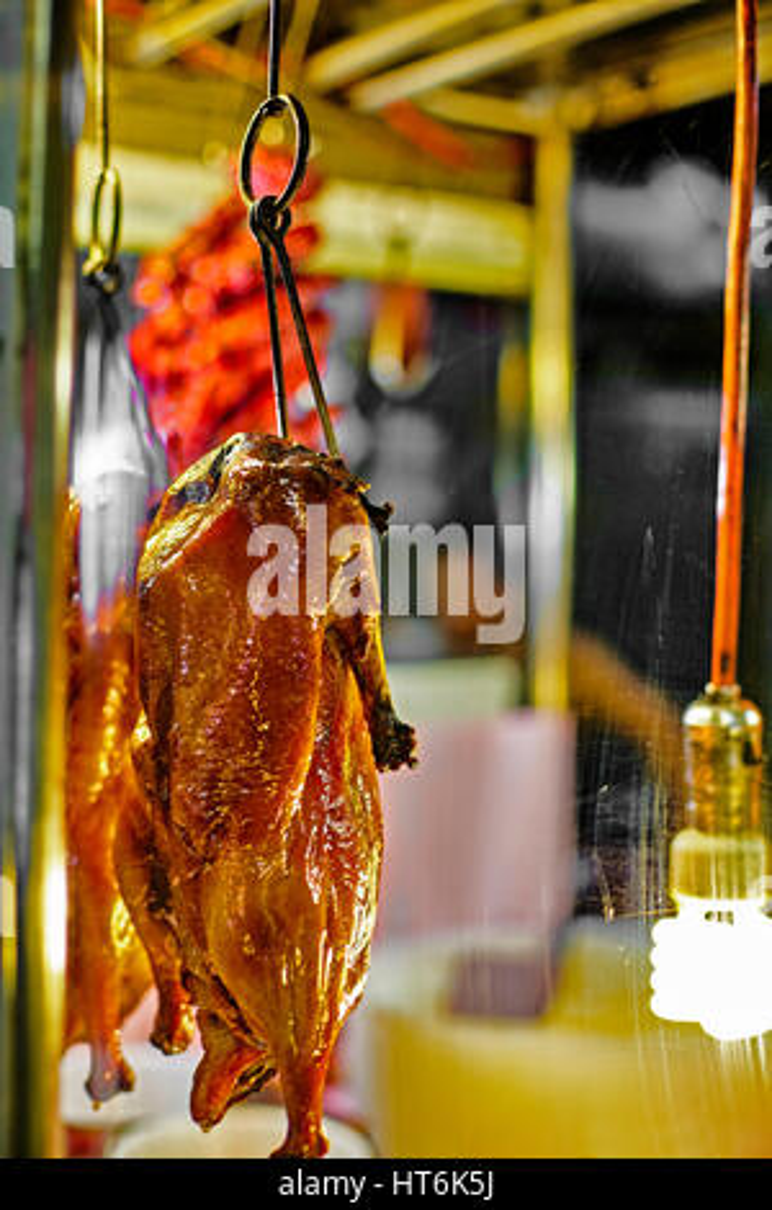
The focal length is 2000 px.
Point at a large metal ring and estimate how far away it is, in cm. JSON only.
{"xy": [299, 148], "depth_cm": 100.0}
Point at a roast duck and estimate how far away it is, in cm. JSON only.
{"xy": [258, 776], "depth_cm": 101.9}
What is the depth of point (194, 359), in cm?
149.5
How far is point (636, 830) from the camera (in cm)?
116.5
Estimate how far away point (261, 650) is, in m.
1.020
